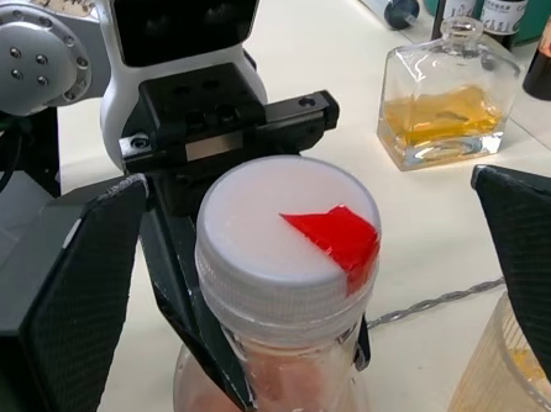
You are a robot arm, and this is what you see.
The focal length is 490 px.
the square bottle at (447, 99) width across	12.1 centimetres
closer to viewer the white cap at (284, 234) vs the square bottle at (447, 99)	The white cap
point-to-point distance the white cap at (284, 234)–the square bottle at (447, 99)	32.3 centimetres
